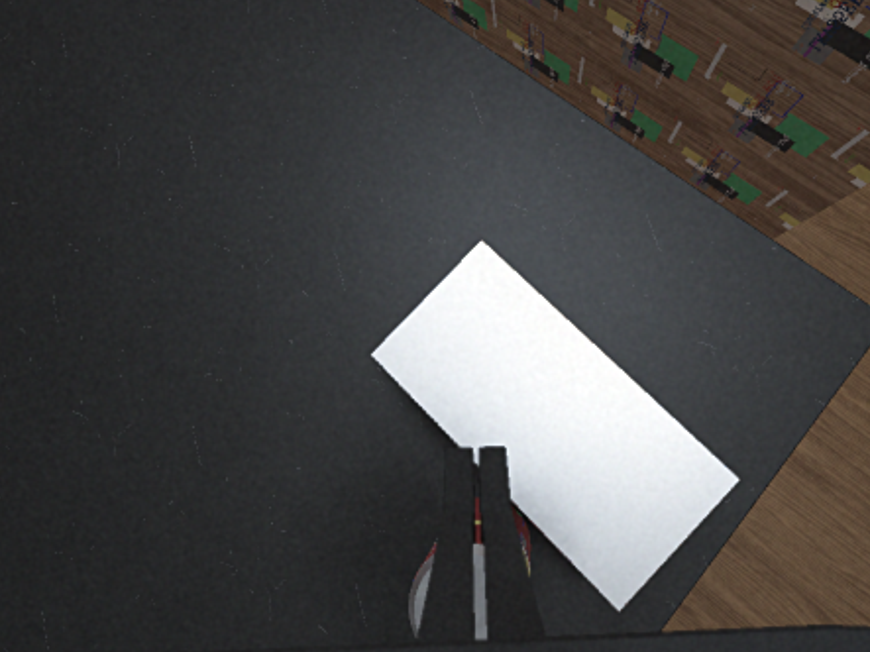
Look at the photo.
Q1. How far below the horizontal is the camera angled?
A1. 78°

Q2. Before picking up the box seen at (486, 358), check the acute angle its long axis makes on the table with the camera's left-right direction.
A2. 45°

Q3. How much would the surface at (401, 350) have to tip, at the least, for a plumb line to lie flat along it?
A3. 90°

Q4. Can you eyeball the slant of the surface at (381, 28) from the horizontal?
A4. 0°

